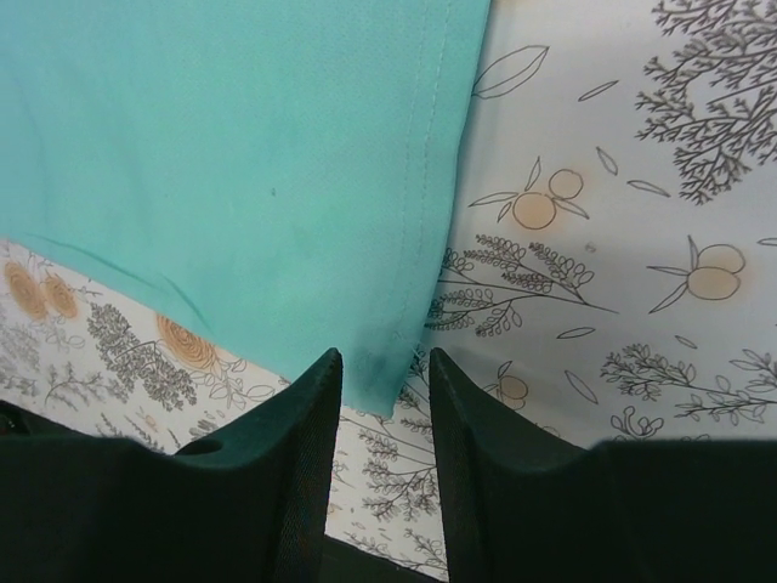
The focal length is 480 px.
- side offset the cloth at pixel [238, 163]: Left: 5.4 centimeters.
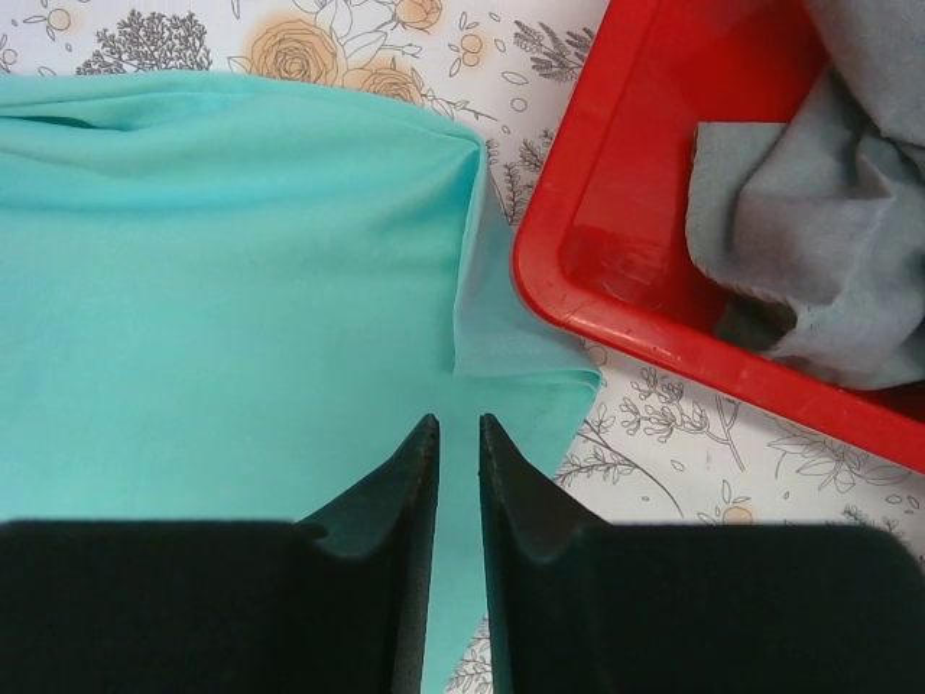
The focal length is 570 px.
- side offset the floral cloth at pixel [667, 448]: Right: 8.8 centimeters.
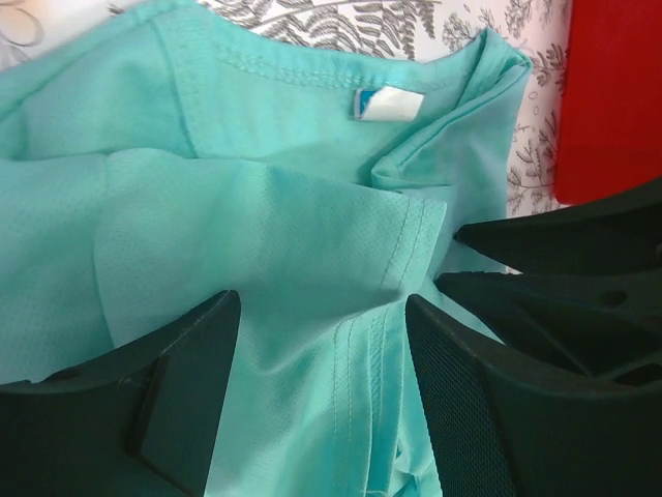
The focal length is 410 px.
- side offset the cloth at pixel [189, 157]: Left: 4.2 centimeters.
